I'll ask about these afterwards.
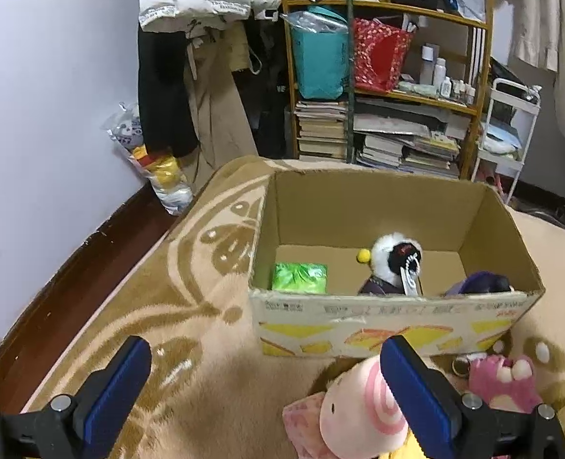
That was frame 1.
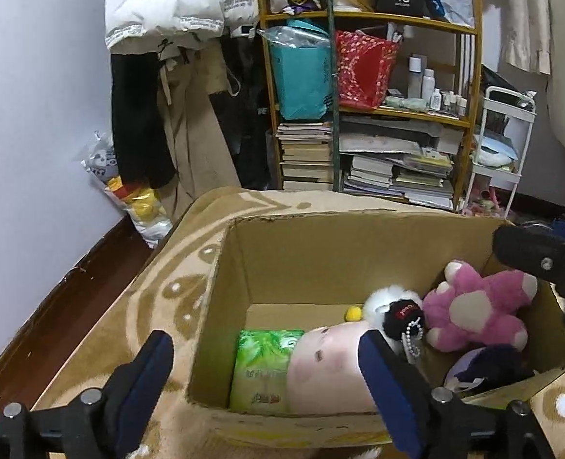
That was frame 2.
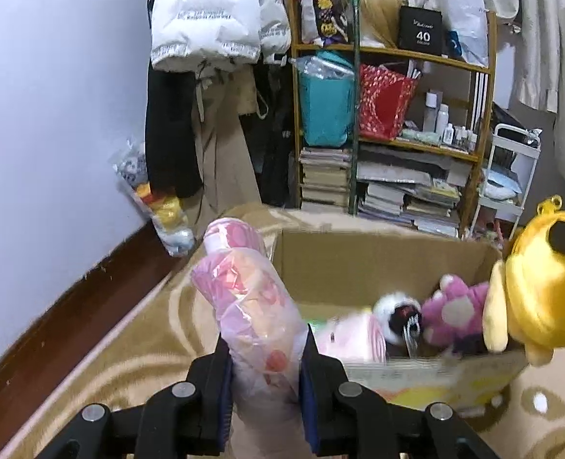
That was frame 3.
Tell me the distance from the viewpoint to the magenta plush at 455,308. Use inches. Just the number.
10.3
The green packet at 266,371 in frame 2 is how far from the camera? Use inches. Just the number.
7.9
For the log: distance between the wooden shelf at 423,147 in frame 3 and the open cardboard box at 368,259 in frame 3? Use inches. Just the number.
32.2
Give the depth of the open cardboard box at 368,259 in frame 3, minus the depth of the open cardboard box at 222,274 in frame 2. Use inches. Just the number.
4.3
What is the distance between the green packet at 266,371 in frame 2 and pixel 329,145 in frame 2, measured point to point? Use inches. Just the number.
34.2
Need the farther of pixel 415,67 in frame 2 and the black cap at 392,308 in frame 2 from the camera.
pixel 415,67 in frame 2
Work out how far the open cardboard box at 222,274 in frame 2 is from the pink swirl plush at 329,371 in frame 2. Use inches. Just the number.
3.7
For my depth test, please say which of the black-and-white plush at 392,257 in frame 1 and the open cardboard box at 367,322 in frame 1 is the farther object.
black-and-white plush
